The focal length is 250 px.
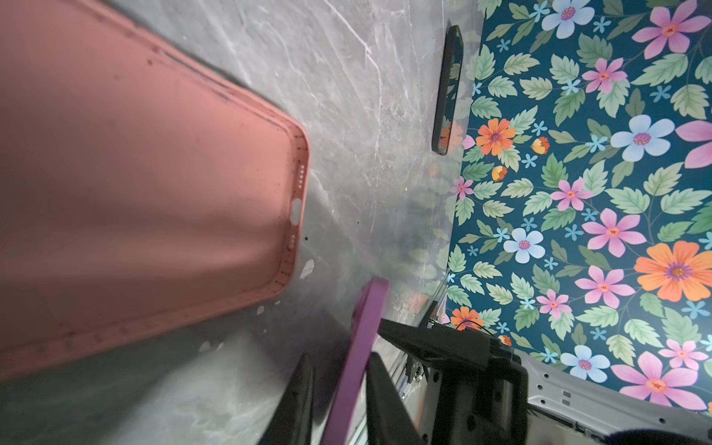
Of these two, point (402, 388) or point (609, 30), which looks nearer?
point (402, 388)

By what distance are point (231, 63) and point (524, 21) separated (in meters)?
0.80

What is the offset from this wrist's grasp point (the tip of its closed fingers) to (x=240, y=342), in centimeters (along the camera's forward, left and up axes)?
(1.8, 4.5, 0.2)

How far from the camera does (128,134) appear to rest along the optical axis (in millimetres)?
67

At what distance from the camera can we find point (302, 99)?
12.1cm

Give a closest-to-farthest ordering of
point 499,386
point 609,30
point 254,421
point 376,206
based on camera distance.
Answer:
point 254,421 → point 499,386 → point 376,206 → point 609,30

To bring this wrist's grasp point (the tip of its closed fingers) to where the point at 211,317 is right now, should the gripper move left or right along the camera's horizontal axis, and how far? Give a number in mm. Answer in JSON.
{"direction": "left", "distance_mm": 46}

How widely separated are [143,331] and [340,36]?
15.5 centimetres

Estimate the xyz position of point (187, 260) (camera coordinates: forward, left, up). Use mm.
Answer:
(85, 53, -11)

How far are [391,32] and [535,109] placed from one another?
614mm

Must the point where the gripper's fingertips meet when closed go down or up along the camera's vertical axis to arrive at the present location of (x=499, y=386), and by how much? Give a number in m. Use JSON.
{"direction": "down", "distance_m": 0.044}

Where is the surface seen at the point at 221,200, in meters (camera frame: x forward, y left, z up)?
(0.093, 0.045, 0.009)

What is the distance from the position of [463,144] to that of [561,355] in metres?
0.57

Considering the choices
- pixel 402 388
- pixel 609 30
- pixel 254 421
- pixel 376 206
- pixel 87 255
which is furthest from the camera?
pixel 609 30

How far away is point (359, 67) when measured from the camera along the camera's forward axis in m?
0.16

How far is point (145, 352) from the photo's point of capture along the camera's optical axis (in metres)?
0.08

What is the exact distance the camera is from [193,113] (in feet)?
0.26

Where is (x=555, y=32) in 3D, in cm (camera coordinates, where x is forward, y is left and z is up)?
(56.6, -49.1, 41.1)

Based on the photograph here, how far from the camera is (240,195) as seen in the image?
9.9cm

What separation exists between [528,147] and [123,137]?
785 mm

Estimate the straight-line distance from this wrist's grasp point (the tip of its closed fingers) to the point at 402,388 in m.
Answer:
0.37

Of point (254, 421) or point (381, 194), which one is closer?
point (254, 421)

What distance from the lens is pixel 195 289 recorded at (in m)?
0.09

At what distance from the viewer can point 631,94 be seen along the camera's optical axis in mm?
517

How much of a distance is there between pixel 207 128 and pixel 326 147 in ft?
0.23

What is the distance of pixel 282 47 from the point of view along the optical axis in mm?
106

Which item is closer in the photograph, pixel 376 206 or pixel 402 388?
pixel 376 206
